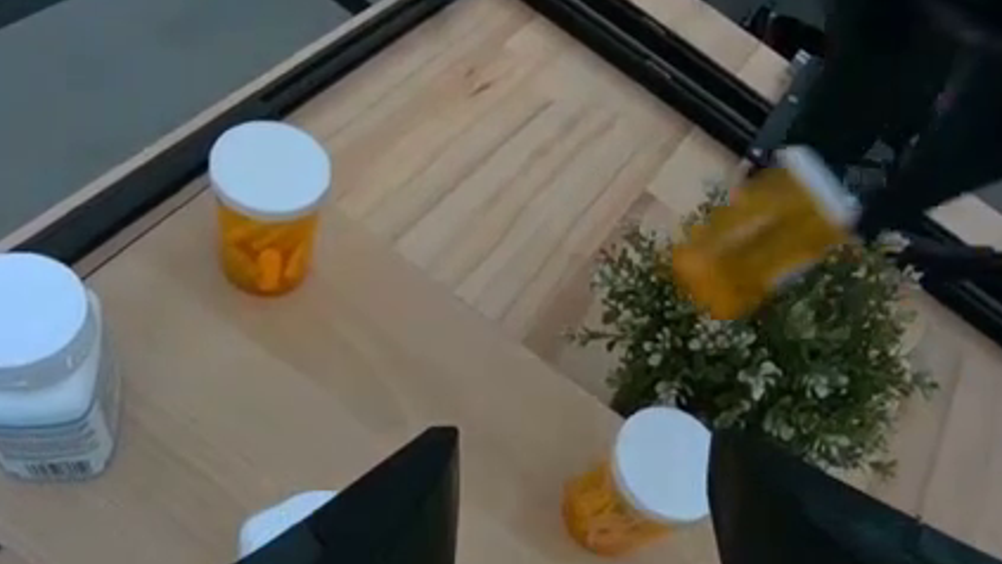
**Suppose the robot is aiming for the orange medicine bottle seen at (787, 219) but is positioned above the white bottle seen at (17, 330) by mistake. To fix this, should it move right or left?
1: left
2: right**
2: right

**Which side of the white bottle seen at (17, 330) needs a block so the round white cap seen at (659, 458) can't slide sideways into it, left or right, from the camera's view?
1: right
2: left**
1: right

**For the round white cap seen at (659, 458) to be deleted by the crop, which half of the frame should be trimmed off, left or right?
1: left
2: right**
2: right

